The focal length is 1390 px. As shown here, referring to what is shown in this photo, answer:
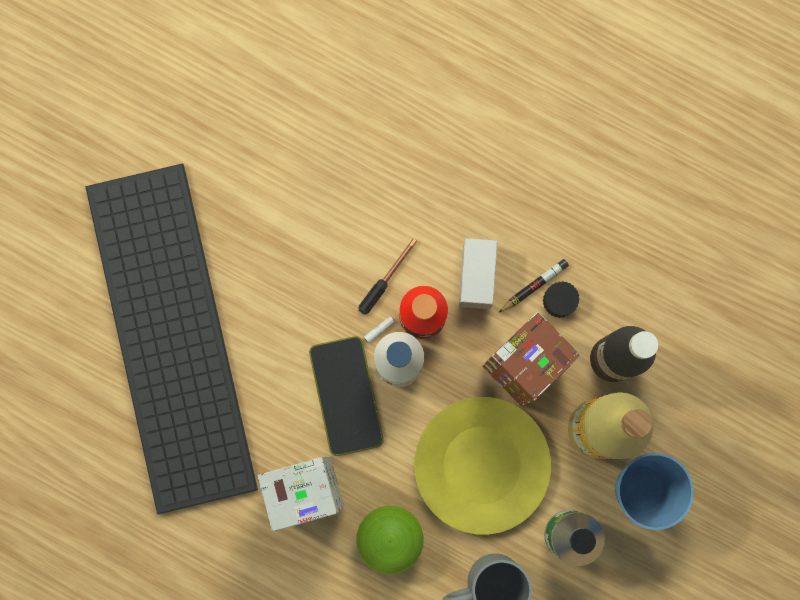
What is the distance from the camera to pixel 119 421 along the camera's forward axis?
1.78 metres

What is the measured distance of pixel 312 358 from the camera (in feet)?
5.85

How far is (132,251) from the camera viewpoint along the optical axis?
178.9cm

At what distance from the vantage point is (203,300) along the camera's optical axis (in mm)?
1783

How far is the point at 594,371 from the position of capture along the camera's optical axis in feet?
5.86

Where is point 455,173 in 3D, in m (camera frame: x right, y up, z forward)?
(0.073, 0.166, 1.819)

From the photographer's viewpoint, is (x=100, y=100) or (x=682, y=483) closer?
(x=682, y=483)

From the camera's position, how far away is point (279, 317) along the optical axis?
1.80m

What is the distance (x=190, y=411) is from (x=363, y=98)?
1.530 ft

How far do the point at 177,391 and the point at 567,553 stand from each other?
530 mm

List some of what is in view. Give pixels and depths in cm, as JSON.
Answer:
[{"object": "cup", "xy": [654, 491], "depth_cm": 176.9}, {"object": "bottle", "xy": [423, 312], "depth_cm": 167.6}]

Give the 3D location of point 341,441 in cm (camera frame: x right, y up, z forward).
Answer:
(-7.5, -18.0, 177.1)

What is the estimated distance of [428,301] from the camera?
1677 millimetres

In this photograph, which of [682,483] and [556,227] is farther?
[556,227]

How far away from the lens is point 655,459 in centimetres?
170.2

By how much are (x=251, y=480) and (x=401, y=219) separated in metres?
0.39

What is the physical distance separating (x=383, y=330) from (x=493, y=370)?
16.2 centimetres
